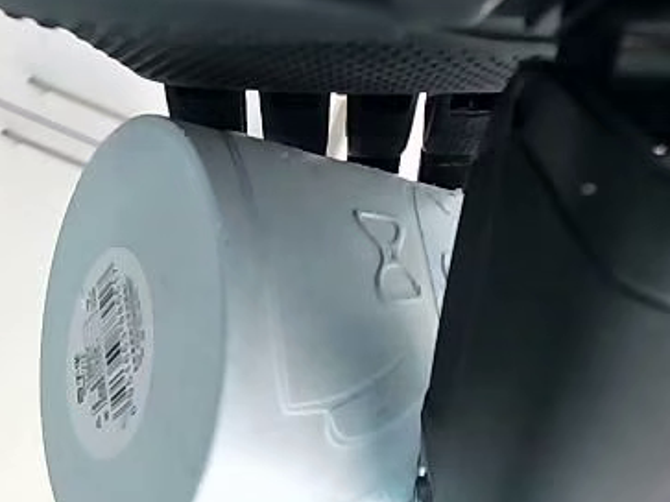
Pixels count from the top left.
- Depth of the spot at pixel (266,344) from the viewer (centimeters)? Digits only.
= 7.4
- Where along the depth axis is the small sticker at (111,333), counting from the camera (centimeters)? Digits only.
= 9.5
- Work out how far the spot at pixel (181,360) is from the camera's viewpoint. Use centimeters. Digits only.
= 7.8
- Give me the depth of the spot at pixel (248,231). Use centimeters. Digits only.
= 7.8
- Which is nearest the camera out of the spot at pixel (669,499) and the spot at pixel (126,176)?
= spot at pixel (669,499)
- Is the spot at pixel (8,434) less than 40 cm from the camera? Return a boolean.
= False
- For this image, determine the depth of the spot at pixel (303,185). Use centimeters. Digits only.
= 8.8
